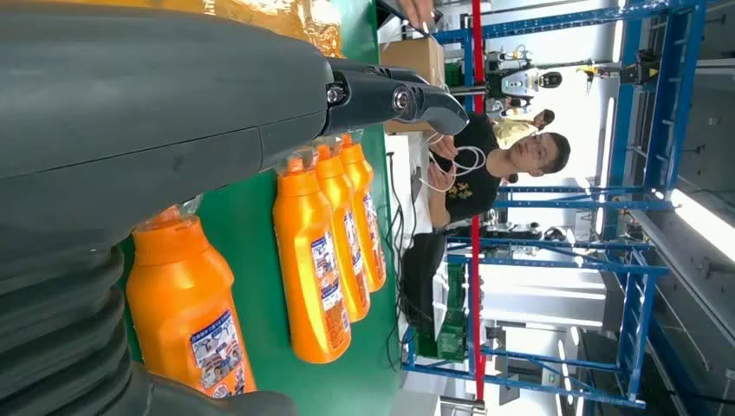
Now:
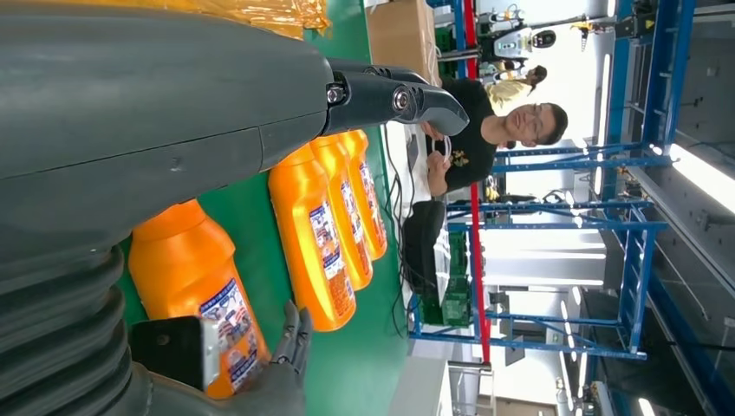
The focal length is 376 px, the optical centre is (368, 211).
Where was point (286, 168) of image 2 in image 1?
[291, 198]
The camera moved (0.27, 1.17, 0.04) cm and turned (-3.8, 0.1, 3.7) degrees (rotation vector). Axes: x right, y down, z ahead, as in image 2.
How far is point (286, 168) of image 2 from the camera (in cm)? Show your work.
Match in image 1: (291, 198)
Lens distortion: small
Without the rotation = (291, 198) rotated by (3.8, -0.1, -3.7) degrees = (289, 178)
Parallax in y = 178 - 168 = 10 px
Pixels from centre = 178 - 211 = -33 px
Depth = (focal length * move down - pixels from centre * move ahead) / parallax = (376 * 1.17 - (-33) * 0.04) / 10 = (439.92 - (-1.32)) / 10 = 441.24 / 10 = 44.1 cm
